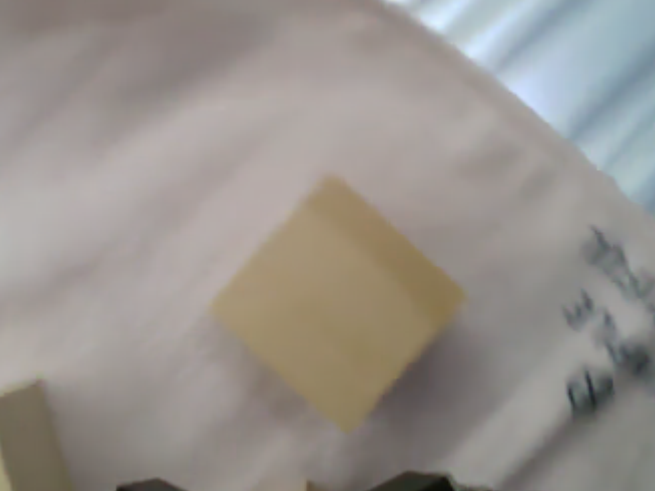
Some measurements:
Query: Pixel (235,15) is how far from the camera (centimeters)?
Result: 33.8 centimetres
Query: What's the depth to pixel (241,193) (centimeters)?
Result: 34.0 centimetres
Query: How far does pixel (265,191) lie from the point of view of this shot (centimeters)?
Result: 34.1 centimetres
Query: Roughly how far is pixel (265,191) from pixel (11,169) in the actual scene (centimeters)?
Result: 9.6 centimetres
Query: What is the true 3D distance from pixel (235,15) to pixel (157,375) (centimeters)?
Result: 13.9 centimetres
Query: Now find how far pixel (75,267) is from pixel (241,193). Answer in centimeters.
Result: 6.8 centimetres
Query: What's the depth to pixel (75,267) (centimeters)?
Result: 33.8 centimetres
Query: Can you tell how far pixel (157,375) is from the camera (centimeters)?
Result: 33.8 centimetres
